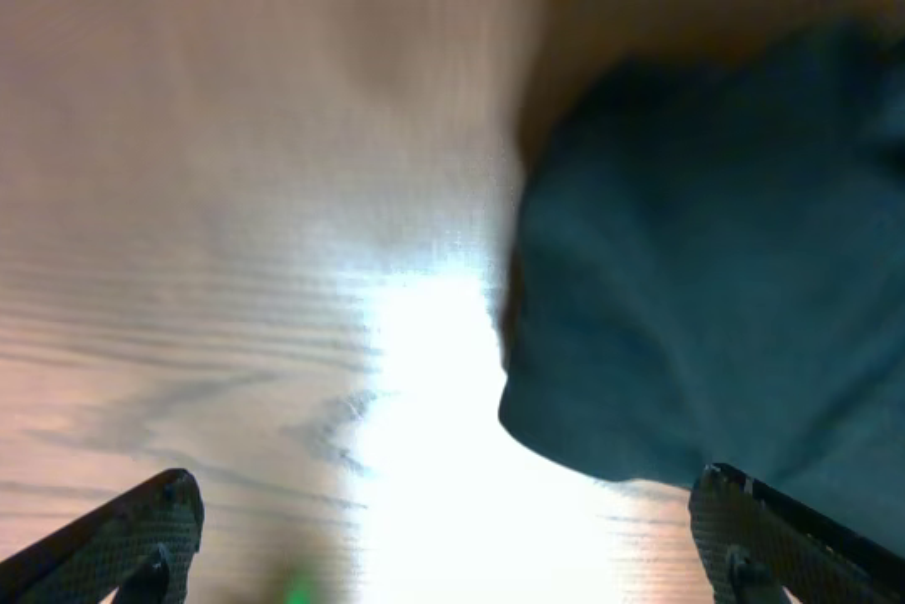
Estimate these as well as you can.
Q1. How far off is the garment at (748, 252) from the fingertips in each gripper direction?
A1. 3.9 in right, 0.4 in up and 3.7 in forward in the gripper frame.

